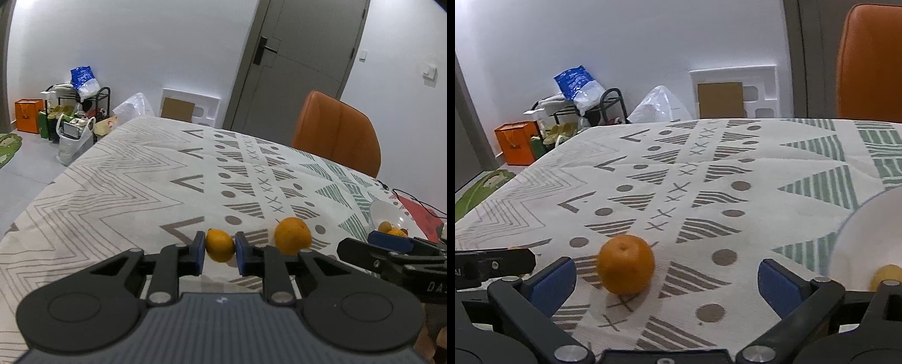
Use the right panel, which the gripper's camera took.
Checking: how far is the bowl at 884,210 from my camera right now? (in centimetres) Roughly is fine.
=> 19 centimetres or so.
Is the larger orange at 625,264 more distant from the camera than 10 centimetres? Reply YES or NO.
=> YES
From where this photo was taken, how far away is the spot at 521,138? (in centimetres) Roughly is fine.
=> Roughly 223 centimetres.
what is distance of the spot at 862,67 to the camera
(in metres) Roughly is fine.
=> That's 0.50 metres.
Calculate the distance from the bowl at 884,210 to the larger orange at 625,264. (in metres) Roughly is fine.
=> It's about 0.18 metres.
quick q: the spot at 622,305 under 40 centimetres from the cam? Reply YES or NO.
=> YES
